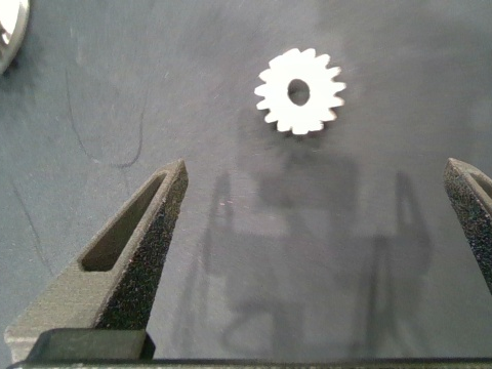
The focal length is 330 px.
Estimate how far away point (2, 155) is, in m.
0.205
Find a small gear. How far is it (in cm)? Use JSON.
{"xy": [298, 66], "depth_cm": 16.5}
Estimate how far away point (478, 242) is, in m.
0.103
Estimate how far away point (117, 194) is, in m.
0.202
